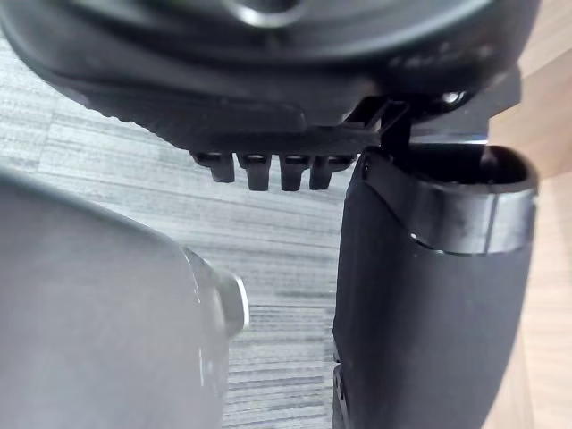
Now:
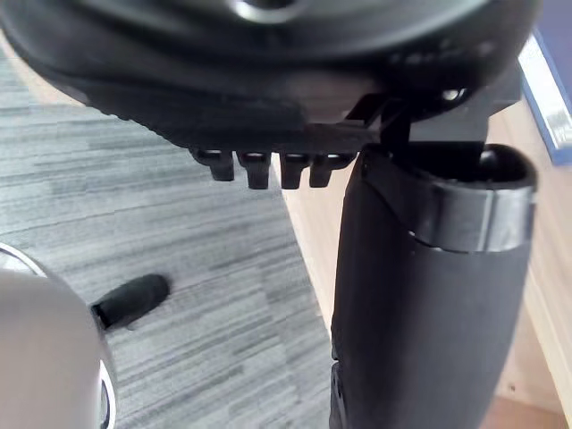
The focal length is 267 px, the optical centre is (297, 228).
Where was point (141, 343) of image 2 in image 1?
hidden
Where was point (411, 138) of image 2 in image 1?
on the gripper
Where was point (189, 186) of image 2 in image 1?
[285, 198]
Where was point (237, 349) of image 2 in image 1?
[274, 403]
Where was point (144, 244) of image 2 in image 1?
[222, 241]
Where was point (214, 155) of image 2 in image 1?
on the gripper
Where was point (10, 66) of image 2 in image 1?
hidden
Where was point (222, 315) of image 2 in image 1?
[272, 353]
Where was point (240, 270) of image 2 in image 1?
[307, 307]
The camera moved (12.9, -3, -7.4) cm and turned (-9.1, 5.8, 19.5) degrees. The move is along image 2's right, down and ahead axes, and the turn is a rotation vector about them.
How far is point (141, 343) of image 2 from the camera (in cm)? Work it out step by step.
Same point in image 1: hidden, so can't triangulate
Depth by eye ≈ 50.3 cm
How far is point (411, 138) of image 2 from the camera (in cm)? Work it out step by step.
Same point in image 1: it moves with the camera, so can't triangulate
Depth by eye ≈ 5.0 cm
